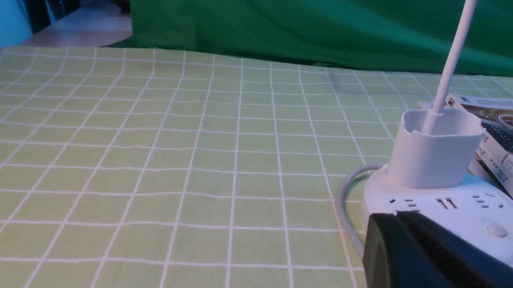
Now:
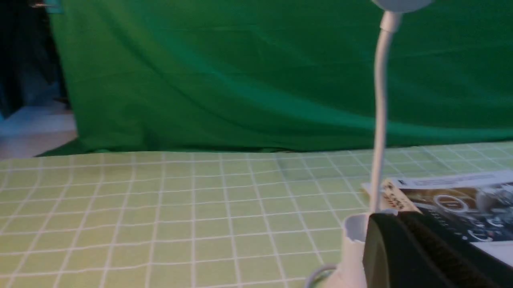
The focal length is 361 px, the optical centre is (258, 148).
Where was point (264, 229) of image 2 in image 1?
[310, 132]
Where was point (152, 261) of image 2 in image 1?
[197, 146]
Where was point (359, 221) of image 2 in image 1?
[420, 117]
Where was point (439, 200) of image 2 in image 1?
[503, 118]
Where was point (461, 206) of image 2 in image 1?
out of view
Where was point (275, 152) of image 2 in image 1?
[327, 67]
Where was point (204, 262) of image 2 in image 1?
[247, 152]
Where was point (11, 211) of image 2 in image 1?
[68, 92]
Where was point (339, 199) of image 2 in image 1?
[392, 114]
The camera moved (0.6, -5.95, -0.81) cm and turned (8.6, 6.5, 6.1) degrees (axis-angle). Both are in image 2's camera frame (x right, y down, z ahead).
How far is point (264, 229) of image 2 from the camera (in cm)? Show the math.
In image 1: (310, 132)
Lens distortion: small
Corrected for the turn = (310, 132) rotated by (-8.6, -6.5, -6.1) degrees = (270, 183)
Parallax in y = 183 - 229 = -46 px
Pixels from centre = 183 - 148 = 35 px
Depth = (focal length × move down - pixels from centre × move ahead) / parallax = (361 × (-5.95) - 35 × (-0.81)) / (-46) = (-2147.95 - (-28.35)) / (-46) = -2119.6 / (-46) = 46.1 cm
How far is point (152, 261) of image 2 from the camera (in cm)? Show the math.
In image 1: (197, 146)
Lens distortion: small
Corrected for the turn = (197, 146) rotated by (-8.6, -6.5, -6.1) degrees = (156, 210)
Parallax in y = 210 - 261 = -51 px
Pixels from centre = 210 - 148 = 62 px
Depth = (focal length × move down - pixels from centre × move ahead) / parallax = (361 × (-5.95) - 62 × (-0.81)) / (-51) = (-2147.95 - (-50.22)) / (-51) = -2097.73 / (-51) = 41.1 cm
